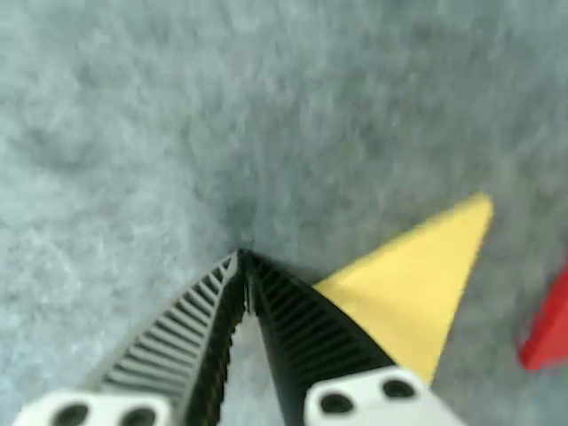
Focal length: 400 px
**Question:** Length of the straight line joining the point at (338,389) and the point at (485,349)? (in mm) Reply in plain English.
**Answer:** I'd say 103 mm.

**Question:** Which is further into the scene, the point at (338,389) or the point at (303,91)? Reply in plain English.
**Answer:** It would be the point at (303,91).

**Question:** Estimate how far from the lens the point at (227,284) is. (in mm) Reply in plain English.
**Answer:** Approximately 109 mm.

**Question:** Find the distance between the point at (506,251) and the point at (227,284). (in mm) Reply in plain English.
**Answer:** About 91 mm apart.

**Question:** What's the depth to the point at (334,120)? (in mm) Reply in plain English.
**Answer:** 113 mm, roughly.

